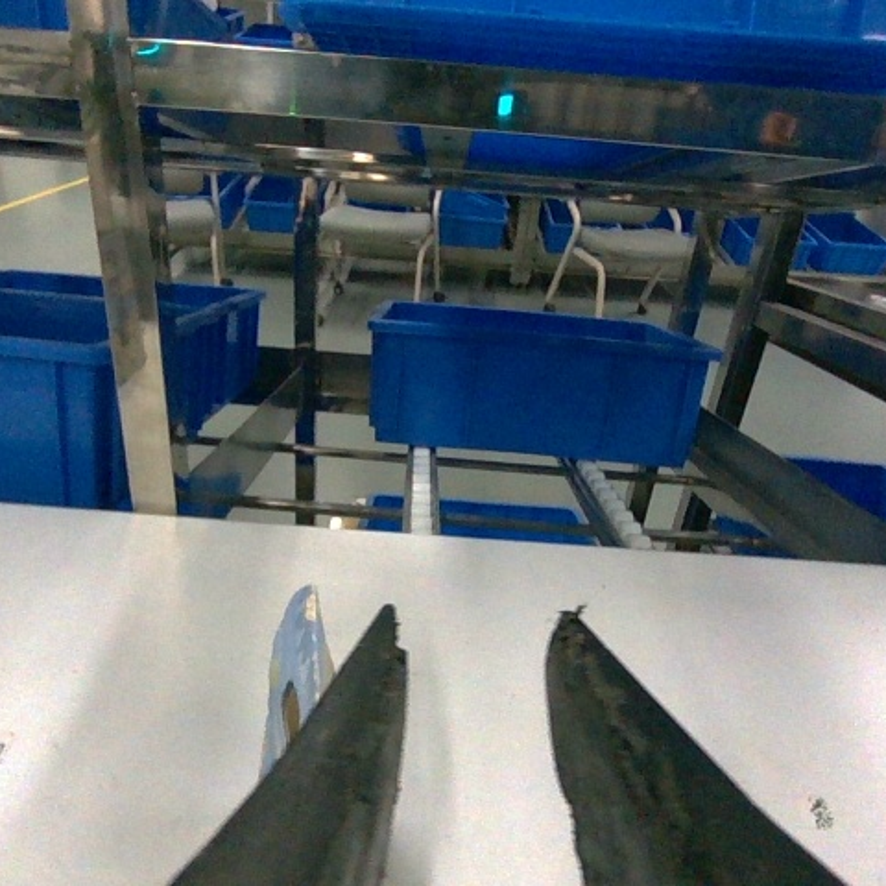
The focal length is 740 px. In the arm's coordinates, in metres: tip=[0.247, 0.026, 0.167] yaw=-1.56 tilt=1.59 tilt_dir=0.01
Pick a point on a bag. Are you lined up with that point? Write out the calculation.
Bag: pixel (290, 693)
Spot straight below the gripper: below the picture
Offset right in the picture ~ -0.052 m
Offset up in the picture ~ 0.130 m
Picture right, in the arm's axes = (cos(yaw), sin(yaw)) = (cos(-1.56), sin(-1.56)) = (0.011, -1.000)
Picture up, in the arm's axes = (-sin(yaw), cos(yaw)) = (1.000, 0.011)
Move = offset right * picture right + offset up * picture up = -0.052 * (0.011, -1.000) + 0.130 * (1.000, 0.011) = (0.129, 0.053) m
Target = tip + move = (0.247, 0.026) + (0.129, 0.053) = (0.376, 0.079) m
Distance to move = sqrt(0.129**2 + 0.053**2) = 0.139 m
Lined up (within 0.02 m)? 0.139 >= 0.02, so no
